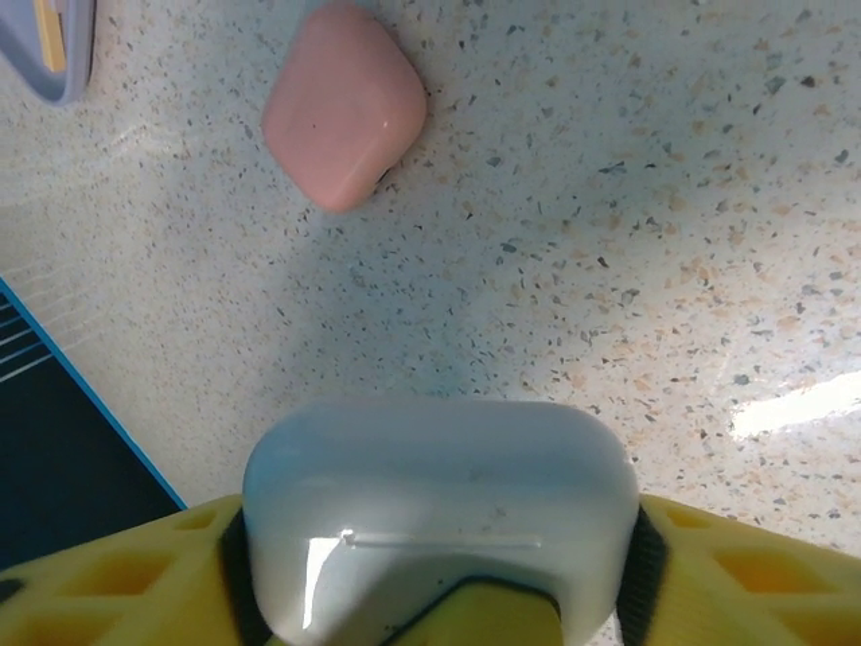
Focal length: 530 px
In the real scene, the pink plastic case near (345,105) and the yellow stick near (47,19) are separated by 188 mm, point to point.
